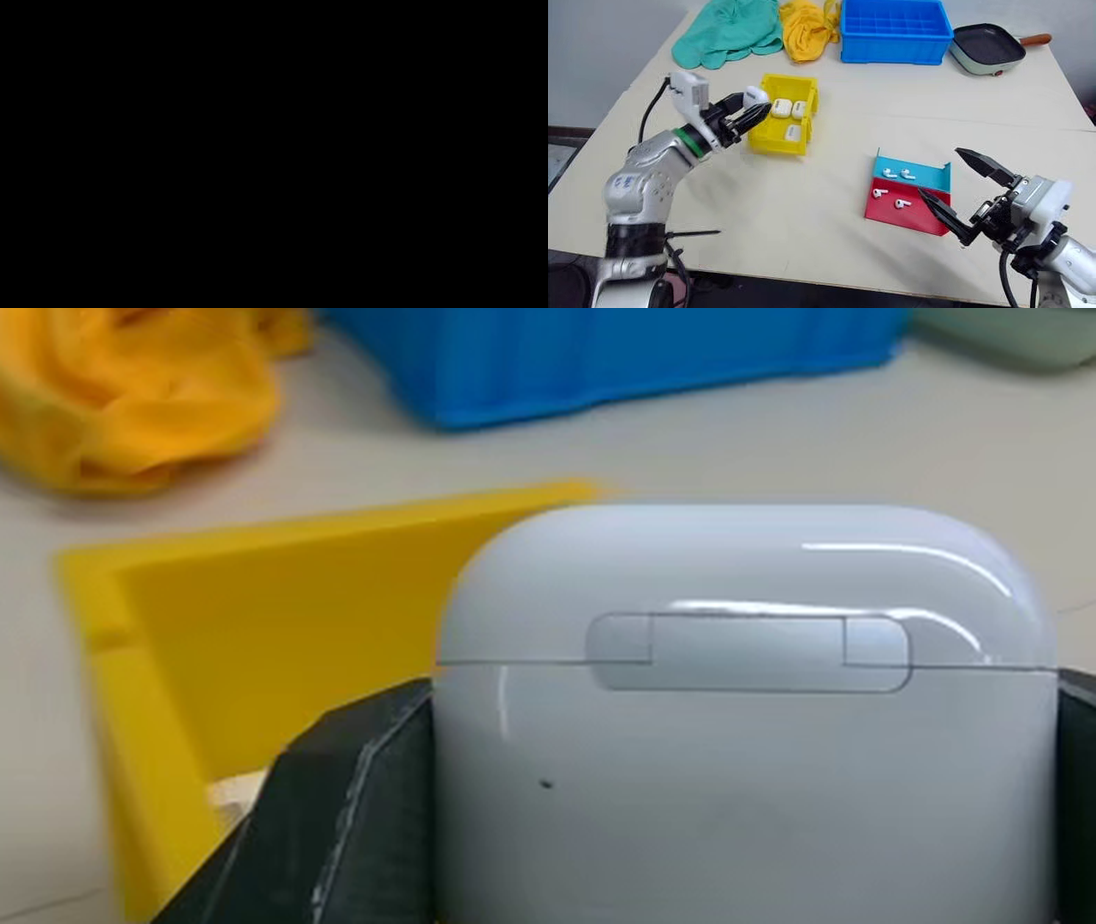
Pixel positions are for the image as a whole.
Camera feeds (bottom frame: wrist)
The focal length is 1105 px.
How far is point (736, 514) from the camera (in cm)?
8.9
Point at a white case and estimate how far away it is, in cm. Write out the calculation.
Pixel: (744, 763)
Opposite edges: (436, 774), (1052, 774)
Size in the image = 1052 - 436 = 616 px
Physical size ≈ 5.0 cm
Distance from the camera = focal length × physical size / size in the image = 1105 × 5.0 / 616 = 9.0 cm
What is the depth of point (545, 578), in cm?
8.7
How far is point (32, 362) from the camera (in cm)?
40.0
